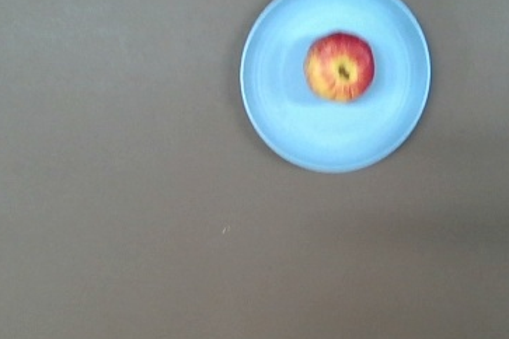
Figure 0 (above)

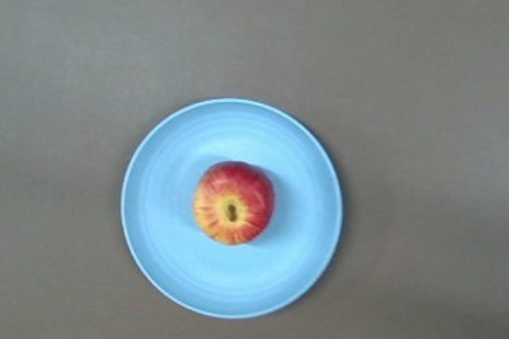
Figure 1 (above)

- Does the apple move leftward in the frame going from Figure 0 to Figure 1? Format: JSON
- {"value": "yes"}
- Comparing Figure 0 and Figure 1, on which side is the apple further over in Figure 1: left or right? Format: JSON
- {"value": "left"}
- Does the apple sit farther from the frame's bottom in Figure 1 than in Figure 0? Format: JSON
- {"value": "no"}
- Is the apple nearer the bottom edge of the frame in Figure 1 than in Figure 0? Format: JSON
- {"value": "yes"}
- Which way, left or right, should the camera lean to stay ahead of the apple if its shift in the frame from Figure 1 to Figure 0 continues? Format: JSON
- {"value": "right"}
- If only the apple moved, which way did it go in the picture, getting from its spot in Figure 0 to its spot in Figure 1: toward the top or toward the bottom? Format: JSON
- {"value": "toward the bottom"}
